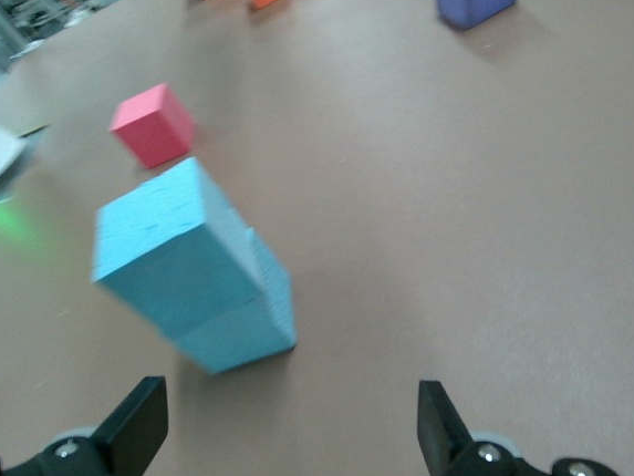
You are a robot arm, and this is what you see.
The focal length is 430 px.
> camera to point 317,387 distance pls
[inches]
Close to 10.1 inches.
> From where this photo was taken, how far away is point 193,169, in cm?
It's 22.3 centimeters away.
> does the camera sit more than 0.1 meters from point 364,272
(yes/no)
yes
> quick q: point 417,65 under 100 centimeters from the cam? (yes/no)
yes
